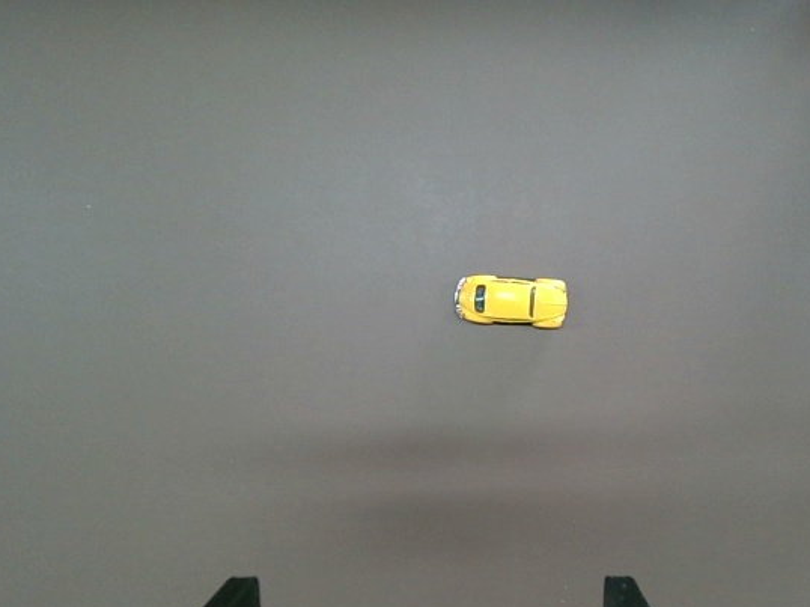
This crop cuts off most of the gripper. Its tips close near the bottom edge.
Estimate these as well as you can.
Check whether the end effector's approach axis comes within 0.042 metres of the yellow beetle car.
no
